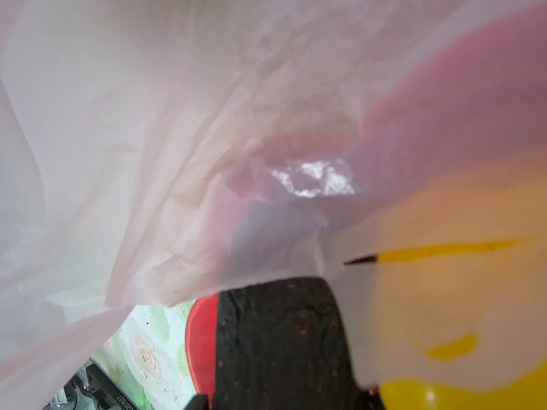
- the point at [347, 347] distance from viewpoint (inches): 3
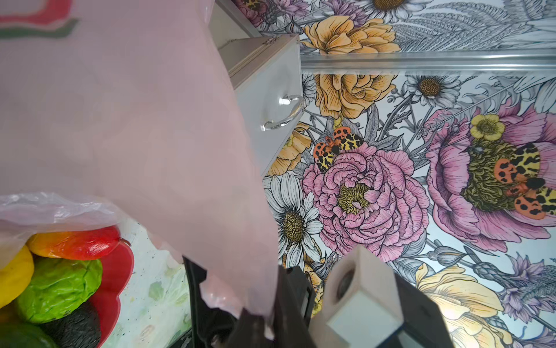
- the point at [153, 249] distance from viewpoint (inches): 15
